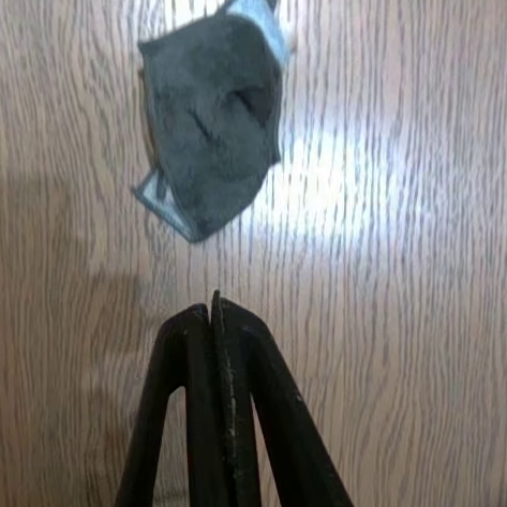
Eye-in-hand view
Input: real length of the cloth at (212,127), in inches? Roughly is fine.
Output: roughly 6 in
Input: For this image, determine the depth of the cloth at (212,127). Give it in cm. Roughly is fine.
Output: roughly 44 cm
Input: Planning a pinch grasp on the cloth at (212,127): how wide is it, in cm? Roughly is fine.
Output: roughly 10 cm
